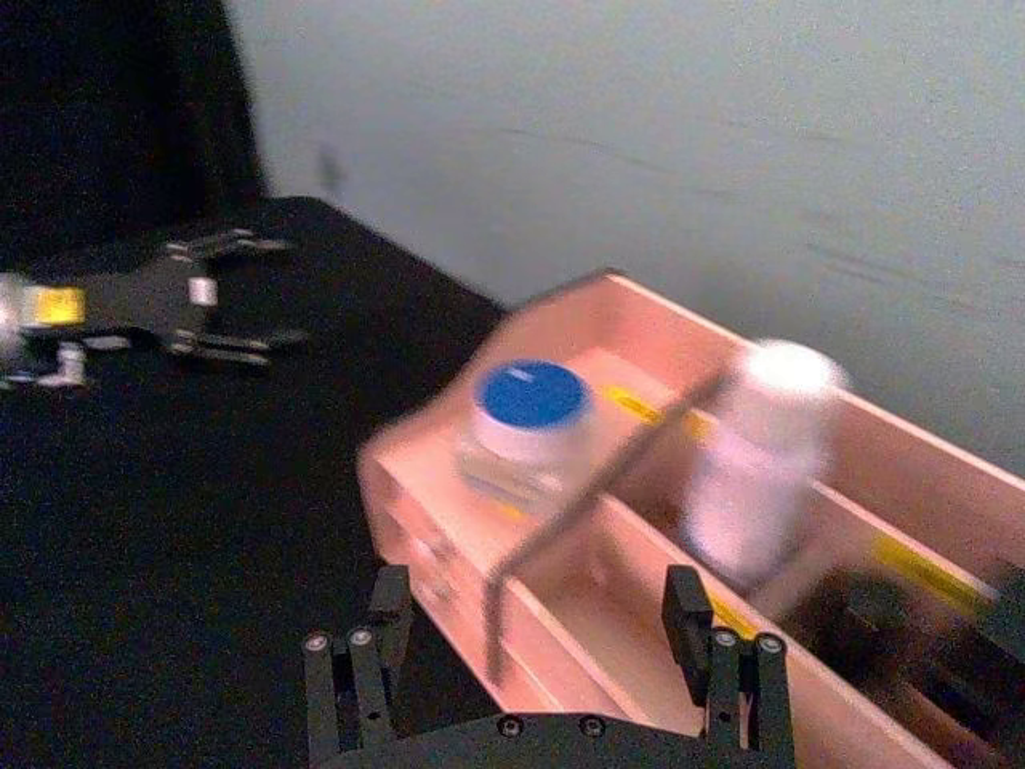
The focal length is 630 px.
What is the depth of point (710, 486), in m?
0.250
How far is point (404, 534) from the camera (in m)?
0.378
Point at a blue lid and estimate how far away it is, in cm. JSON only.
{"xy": [524, 393], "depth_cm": 29.4}
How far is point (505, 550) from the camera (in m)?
0.292
